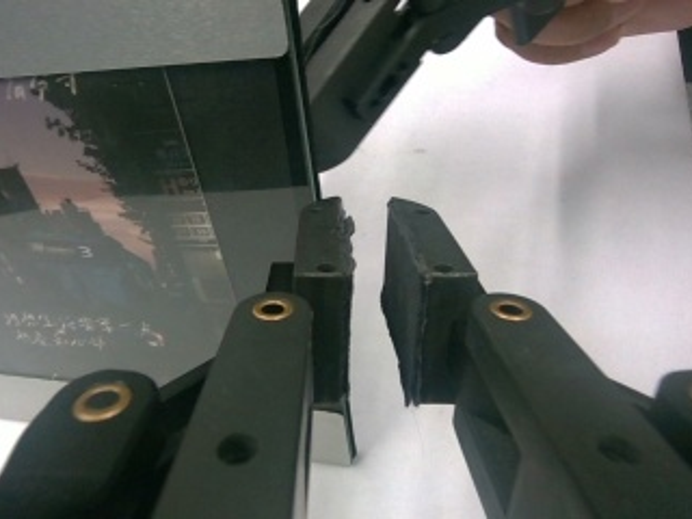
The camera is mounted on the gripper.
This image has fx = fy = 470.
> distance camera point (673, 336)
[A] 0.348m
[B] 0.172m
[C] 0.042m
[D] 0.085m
[B] 0.172m
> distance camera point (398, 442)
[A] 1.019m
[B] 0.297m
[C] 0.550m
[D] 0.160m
[D] 0.160m
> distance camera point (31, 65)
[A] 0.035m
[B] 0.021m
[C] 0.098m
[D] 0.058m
[C] 0.098m
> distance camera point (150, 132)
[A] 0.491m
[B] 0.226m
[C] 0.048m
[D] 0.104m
[D] 0.104m
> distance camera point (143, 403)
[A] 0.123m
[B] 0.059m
[B] 0.059m
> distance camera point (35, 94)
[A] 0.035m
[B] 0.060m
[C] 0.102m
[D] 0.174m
[C] 0.102m
